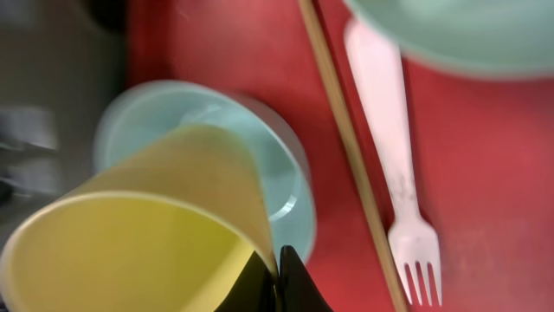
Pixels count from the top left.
When point column 551, row 199 and point column 123, row 137 are compared by distance to the camera, the closer is point column 551, row 199.
Depth comparison of point column 242, row 15 and point column 291, row 217: the farther is point column 291, row 217.
Along the camera's viewing axis, point column 413, row 88 is 12.9 cm out.
